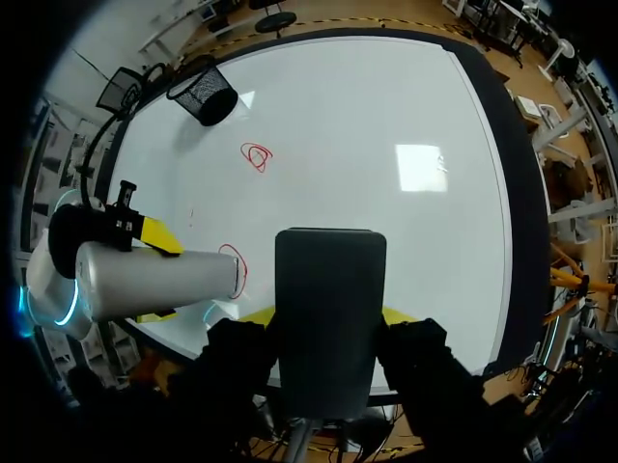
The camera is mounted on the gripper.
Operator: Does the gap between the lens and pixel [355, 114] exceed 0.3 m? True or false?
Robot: False.
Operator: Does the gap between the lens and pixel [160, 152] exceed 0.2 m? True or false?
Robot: True.
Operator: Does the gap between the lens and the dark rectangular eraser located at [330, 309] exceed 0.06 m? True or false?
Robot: True.
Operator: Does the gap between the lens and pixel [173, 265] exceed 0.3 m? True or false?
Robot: False.
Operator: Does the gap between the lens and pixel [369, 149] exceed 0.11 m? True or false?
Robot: True.
